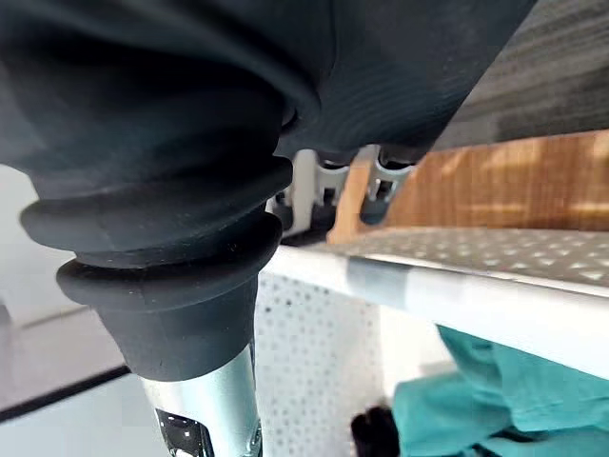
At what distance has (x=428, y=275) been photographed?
0.090m

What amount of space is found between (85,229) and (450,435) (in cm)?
21.4

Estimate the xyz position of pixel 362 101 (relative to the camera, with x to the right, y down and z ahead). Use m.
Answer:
(0.017, -0.036, 0.075)

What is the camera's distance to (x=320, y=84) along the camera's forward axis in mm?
63

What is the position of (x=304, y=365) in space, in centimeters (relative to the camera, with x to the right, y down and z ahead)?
(0.6, 9.9, 22.6)

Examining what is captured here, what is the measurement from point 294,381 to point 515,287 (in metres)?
0.185

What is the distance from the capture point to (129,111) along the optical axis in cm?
3.8

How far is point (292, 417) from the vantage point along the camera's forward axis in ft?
0.732

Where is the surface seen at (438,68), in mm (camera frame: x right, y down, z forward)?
(32, -38, 64)

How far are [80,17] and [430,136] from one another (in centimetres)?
9.5

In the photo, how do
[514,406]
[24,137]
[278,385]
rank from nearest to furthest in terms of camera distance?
[24,137]
[514,406]
[278,385]

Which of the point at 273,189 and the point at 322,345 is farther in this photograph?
the point at 322,345

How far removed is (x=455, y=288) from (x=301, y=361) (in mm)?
168

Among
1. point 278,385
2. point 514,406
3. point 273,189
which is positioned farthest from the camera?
point 278,385

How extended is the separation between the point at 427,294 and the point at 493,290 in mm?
17

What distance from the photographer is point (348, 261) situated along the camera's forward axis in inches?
4.46

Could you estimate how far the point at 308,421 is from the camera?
23.3 centimetres

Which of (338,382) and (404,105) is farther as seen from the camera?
(338,382)

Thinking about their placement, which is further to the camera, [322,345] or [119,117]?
[322,345]

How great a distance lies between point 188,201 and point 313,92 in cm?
3.6

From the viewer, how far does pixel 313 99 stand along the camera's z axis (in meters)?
0.063

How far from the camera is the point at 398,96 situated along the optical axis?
0.073 metres

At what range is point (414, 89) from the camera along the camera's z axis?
0.070 m
